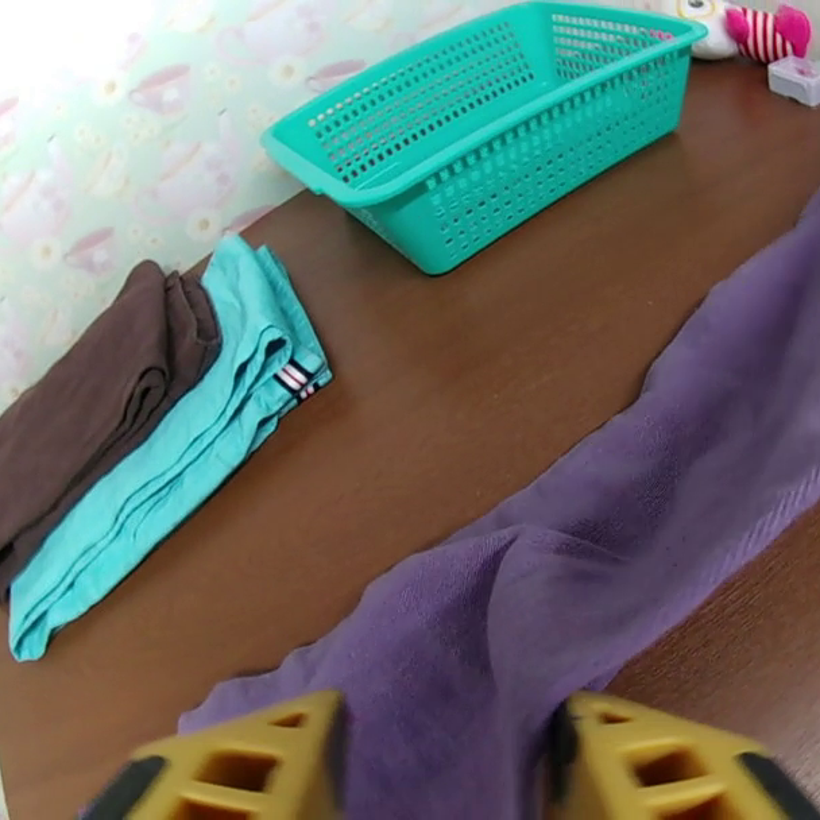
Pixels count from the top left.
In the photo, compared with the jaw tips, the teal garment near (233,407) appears higher.
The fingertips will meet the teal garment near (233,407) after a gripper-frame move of 14.6 cm left, 6.5 cm down and 25.7 cm forward.
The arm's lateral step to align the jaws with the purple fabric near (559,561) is 3.9 cm right.
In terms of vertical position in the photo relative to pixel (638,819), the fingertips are further up.
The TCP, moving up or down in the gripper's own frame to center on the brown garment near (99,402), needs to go 7.4 cm down.
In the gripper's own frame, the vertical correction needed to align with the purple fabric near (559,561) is 7.0 cm down.
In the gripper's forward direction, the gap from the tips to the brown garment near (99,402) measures 29.0 cm.
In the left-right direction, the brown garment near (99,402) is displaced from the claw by 28.5 cm left.
